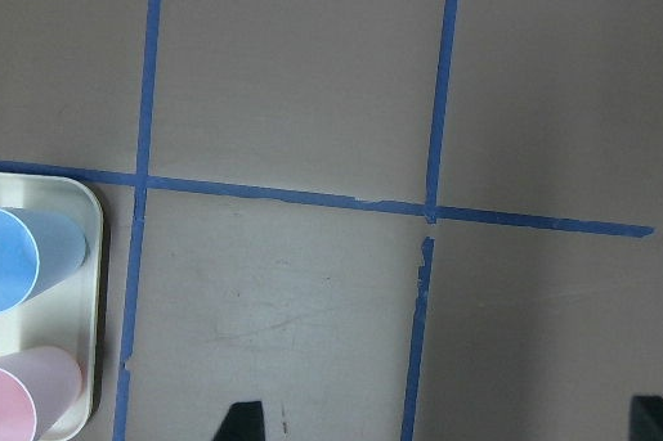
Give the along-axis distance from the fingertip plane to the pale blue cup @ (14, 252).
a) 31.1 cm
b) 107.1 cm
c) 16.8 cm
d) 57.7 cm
a)
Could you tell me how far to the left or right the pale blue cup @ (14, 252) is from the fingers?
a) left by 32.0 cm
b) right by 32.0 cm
a)
